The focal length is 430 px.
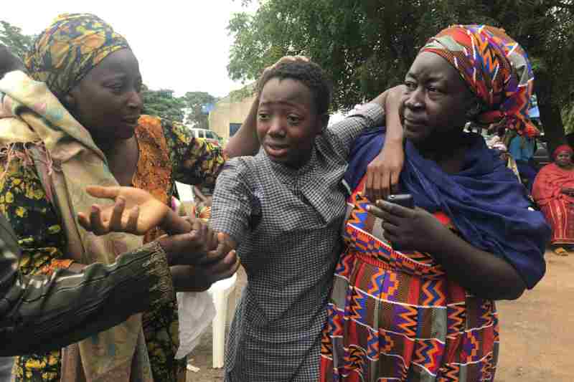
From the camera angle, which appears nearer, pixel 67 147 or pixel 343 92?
pixel 67 147

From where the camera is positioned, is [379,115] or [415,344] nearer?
[415,344]

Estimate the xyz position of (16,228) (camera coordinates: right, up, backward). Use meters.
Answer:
(-0.76, -0.11, -1.23)

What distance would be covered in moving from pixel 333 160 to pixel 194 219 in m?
0.62

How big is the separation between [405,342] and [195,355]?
276 cm

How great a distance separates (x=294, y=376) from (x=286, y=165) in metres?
0.71

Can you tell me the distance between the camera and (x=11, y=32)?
45.9 ft

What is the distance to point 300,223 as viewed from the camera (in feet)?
4.55

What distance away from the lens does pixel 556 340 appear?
4.21 meters

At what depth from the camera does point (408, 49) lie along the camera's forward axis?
7.14m

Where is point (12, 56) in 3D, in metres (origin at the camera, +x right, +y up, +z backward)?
(-1.71, 0.83, -2.71)

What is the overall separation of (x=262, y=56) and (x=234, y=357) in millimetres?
8436

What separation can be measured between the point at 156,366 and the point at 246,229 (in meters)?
0.71

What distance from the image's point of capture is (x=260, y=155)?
4.92 ft

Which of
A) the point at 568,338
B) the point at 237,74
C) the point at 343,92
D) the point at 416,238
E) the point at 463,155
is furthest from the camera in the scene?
the point at 237,74

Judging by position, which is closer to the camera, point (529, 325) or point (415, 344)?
point (415, 344)

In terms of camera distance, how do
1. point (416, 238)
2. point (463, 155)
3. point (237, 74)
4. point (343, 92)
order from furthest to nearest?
point (237, 74) > point (343, 92) > point (463, 155) > point (416, 238)

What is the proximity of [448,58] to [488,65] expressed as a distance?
14 centimetres

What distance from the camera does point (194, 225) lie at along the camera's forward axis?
3.67ft

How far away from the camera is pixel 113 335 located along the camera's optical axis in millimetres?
1363

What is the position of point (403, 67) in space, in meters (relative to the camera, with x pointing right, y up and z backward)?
(1.89, 2.01, -7.03)

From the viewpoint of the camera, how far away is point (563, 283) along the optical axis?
5895 mm

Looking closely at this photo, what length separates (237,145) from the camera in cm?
168
